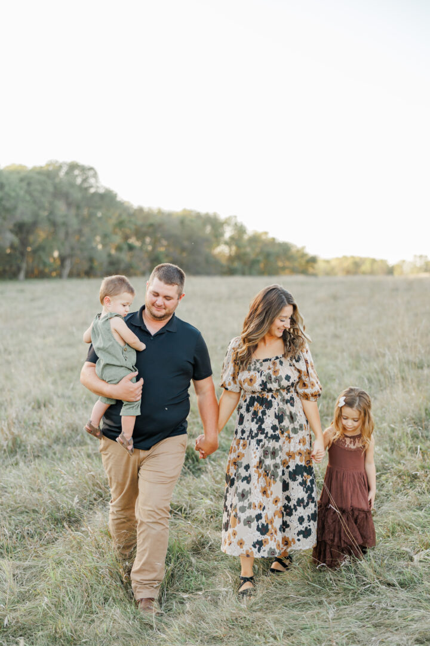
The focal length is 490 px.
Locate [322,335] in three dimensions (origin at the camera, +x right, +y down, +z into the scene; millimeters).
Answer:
(2321, 276, 10516)

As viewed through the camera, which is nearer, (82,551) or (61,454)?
(82,551)

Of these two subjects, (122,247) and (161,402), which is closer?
(161,402)

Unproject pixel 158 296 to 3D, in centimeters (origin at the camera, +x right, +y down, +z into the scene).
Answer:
(-37, -18, 323)

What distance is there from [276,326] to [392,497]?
200 centimetres

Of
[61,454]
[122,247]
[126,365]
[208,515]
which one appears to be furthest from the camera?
[122,247]

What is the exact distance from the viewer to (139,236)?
166 feet

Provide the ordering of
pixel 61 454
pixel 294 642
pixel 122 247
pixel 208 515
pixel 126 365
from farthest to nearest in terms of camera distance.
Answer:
pixel 122 247, pixel 61 454, pixel 208 515, pixel 126 365, pixel 294 642

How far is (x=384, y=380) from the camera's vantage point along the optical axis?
6609 millimetres

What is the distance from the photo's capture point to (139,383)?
3166 millimetres

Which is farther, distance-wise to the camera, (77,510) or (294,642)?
(77,510)

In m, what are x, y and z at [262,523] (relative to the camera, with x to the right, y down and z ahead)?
(0.31, 1.32, 3.23)

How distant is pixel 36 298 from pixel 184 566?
69.9 ft

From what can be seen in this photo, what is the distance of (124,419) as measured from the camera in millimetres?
3193

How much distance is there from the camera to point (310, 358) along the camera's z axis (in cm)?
344

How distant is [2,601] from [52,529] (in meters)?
0.93

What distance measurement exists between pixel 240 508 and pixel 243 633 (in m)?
0.73

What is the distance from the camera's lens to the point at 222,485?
14.8ft

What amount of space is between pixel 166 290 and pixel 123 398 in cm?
76

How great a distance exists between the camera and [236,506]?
3.29 metres

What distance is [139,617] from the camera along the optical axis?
2.99m

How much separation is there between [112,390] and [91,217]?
41.8m

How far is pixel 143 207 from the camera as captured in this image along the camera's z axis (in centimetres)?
5338
